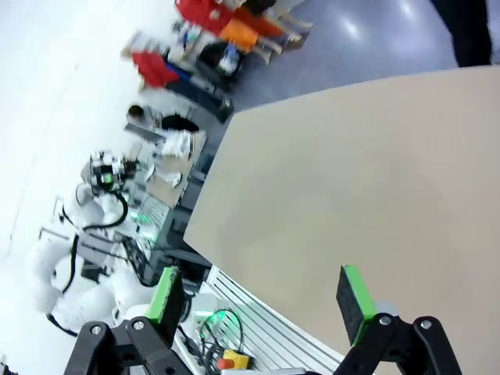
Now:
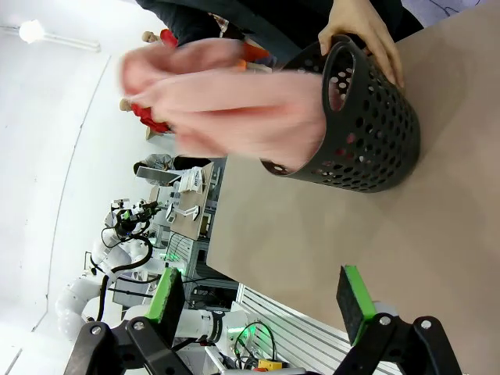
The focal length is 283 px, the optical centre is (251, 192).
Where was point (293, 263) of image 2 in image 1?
[284, 265]
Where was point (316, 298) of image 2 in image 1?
[304, 308]
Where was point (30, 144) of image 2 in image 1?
[21, 80]
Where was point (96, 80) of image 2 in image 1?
[101, 25]
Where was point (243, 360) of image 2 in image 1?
[207, 346]
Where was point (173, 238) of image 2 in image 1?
[148, 201]
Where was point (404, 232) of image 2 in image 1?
[412, 265]
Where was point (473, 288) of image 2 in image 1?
[468, 336]
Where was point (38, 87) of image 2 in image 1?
[41, 22]
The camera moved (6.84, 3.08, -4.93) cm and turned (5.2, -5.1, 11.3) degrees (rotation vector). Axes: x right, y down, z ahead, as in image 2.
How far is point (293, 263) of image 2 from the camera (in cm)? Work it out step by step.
Same point in image 1: (284, 265)
Lens distortion: small
Without the rotation = (284, 265) rotated by (-5.2, 5.1, -11.3) degrees = (328, 284)
Parallax in x = 328 - 293 = 35 px
Pixels from centre = 328 - 251 = 77 px
Depth = (focal length · move right - pixels from centre · move ahead) / parallax = (283 · 6.84 - 77 · (-4.93)) / 35 = (1935.72 - (-379.61)) / 35 = 2315.33 / 35 = 66.2 cm
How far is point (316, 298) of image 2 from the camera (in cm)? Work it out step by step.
Same point in image 1: (304, 308)
Lens distortion: too large to triangulate
Estimated depth ≈ 55.5 cm
